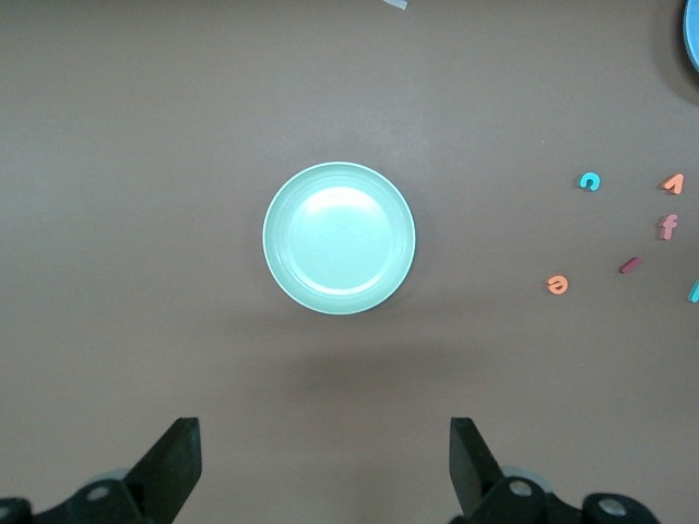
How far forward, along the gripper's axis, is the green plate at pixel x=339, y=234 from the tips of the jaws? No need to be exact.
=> 409 millimetres
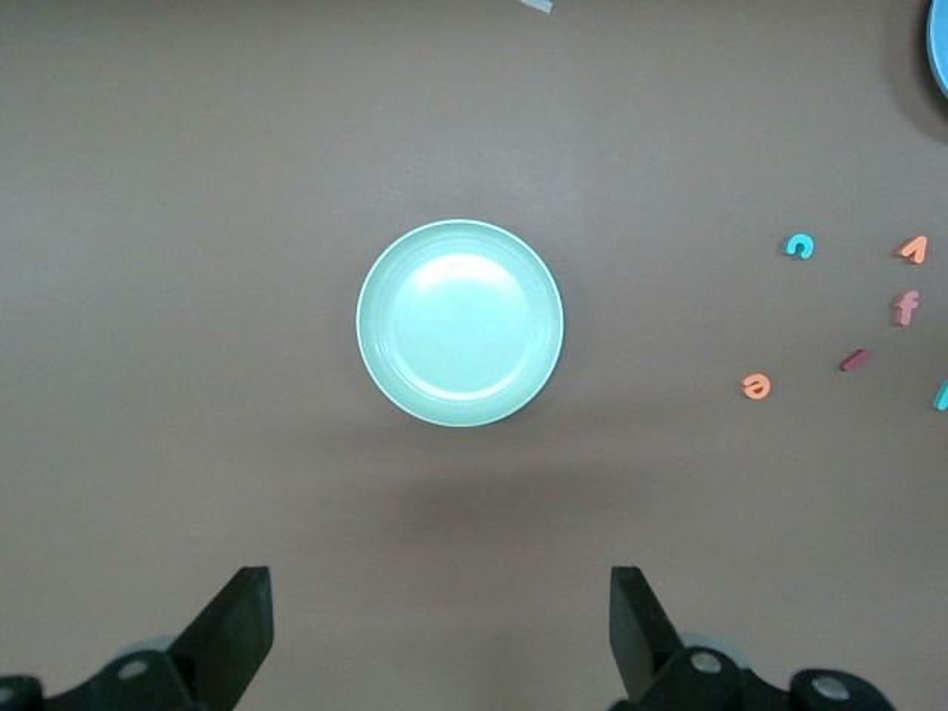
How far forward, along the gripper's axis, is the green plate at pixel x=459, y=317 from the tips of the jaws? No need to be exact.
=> 409 millimetres
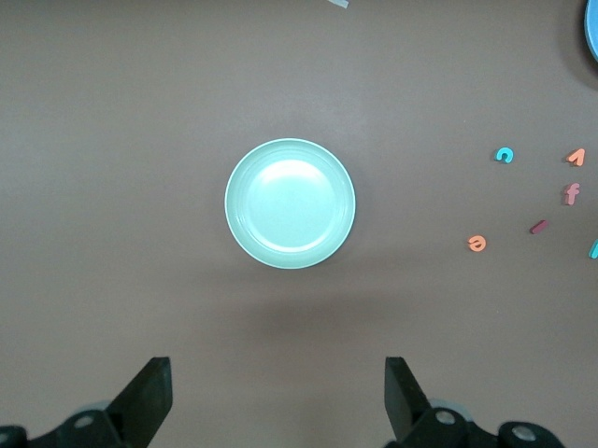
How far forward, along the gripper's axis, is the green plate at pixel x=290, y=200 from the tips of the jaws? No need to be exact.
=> 409 millimetres
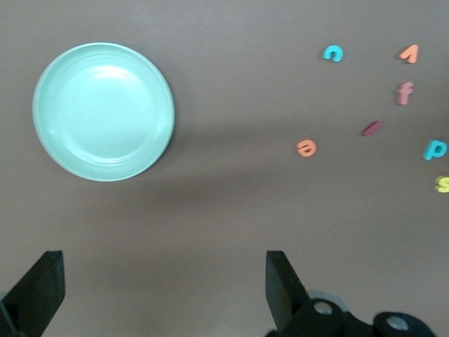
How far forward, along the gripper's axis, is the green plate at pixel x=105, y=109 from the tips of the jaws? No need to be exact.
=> 344 millimetres
